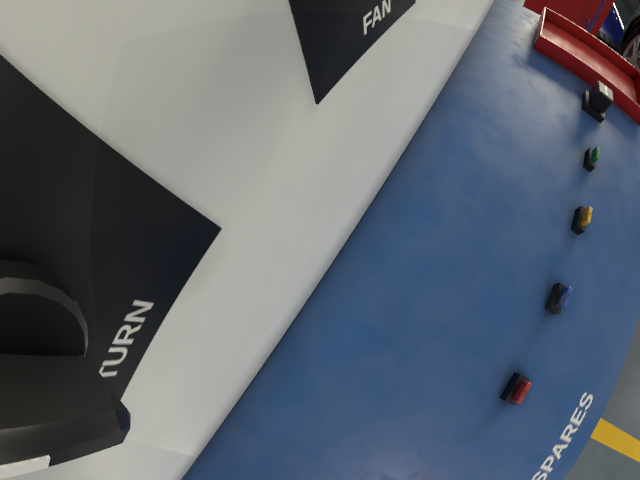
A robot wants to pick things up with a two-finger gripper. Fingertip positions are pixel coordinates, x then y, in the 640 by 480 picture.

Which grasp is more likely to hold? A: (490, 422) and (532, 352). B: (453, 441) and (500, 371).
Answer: A

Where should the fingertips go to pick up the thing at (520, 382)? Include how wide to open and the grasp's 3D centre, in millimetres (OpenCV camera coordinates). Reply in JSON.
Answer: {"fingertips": [[500, 380], [527, 396]], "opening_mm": 35, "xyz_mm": [166, 127, 188]}

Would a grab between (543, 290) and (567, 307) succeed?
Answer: Yes

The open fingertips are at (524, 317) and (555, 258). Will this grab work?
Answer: No

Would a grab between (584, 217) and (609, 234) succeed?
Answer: No

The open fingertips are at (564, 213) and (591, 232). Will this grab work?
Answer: Yes

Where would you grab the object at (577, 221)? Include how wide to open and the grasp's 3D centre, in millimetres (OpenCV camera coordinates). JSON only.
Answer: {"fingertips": [[568, 211], [590, 229]], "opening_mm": 35, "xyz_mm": [265, -20, 214]}

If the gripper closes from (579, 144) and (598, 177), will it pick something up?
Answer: No

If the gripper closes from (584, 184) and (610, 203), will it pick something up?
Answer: No

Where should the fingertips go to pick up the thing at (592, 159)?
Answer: [[579, 151], [599, 167]]

